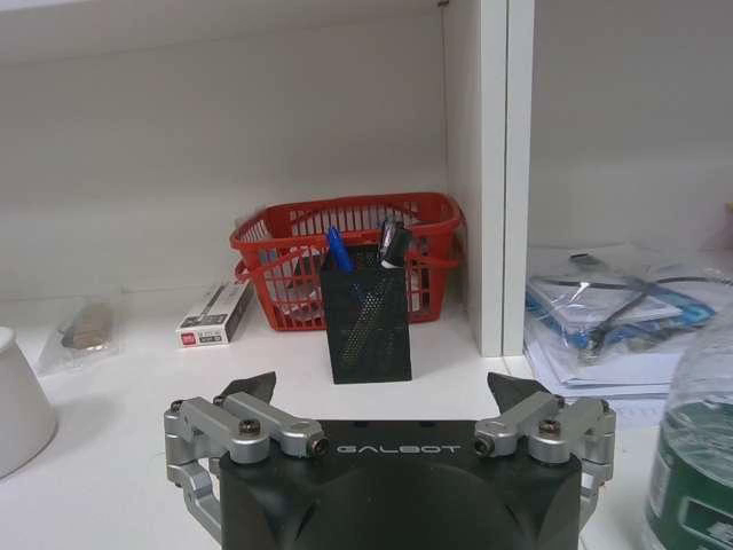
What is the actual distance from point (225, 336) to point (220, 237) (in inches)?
7.74

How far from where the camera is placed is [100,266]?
66.9cm

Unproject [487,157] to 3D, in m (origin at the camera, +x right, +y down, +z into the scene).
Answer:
(0.099, -0.095, 0.354)

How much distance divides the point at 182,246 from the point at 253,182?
0.146m

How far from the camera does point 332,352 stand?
39.4 cm

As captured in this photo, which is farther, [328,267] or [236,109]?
[236,109]

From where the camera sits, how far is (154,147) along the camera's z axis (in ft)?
1.964

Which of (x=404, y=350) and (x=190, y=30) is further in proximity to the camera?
(x=190, y=30)

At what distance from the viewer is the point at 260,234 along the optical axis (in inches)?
22.17

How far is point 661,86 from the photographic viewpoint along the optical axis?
0.540 metres

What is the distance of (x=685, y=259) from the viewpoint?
21.40 inches

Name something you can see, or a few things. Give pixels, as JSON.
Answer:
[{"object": "mesh cup", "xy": [367, 312]}]

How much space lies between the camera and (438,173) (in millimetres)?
591

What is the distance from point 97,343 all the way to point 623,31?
0.707 m

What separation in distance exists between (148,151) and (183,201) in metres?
0.078

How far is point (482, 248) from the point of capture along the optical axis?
1.254 ft

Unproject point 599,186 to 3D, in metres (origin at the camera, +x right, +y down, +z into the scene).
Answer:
(0.316, -0.121, 0.591)

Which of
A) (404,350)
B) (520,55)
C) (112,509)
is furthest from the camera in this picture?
(404,350)
